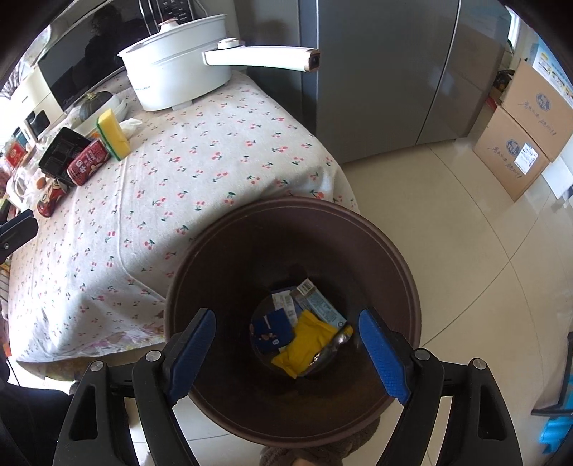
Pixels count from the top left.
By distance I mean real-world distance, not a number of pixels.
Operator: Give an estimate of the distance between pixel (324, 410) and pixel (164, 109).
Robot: 57.6 centimetres
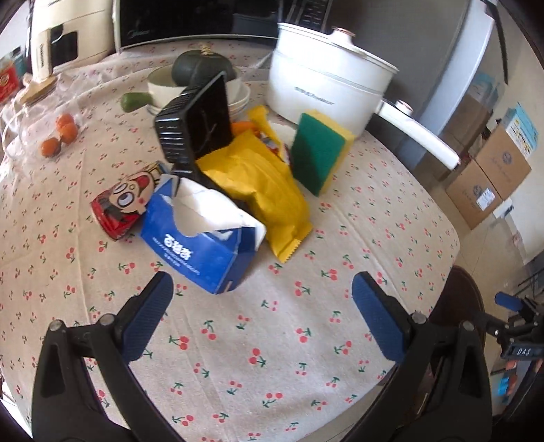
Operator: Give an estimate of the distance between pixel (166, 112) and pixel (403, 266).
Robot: 29.8 centimetres
